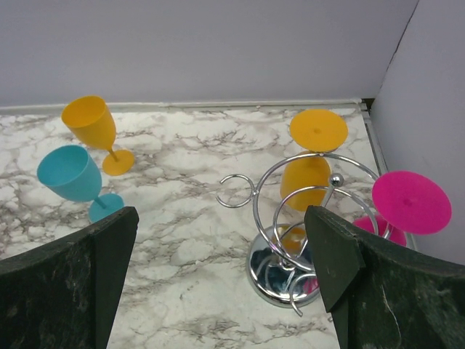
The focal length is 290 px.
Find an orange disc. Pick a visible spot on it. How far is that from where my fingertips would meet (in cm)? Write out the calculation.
Where the fingertips would meet: at (220, 211), depth: about 14.9 cm
Orange disc: at (318, 130), depth: about 37.6 cm
Ahead = object depth - fingertip depth = 37.6 - 14.9 = 22.7 cm
Right of the fingertips: about 11.8 cm
Down from the fingertips: about -7.8 cm
Straight-line distance = sqrt(ahead^2 + right^2 + down^2) = sqrt(22.7^2 + 11.8^2 + (-7.8)^2) = 26.7 cm
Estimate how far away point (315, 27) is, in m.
0.592
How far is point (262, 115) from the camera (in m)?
0.724
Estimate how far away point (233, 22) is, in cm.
58.9
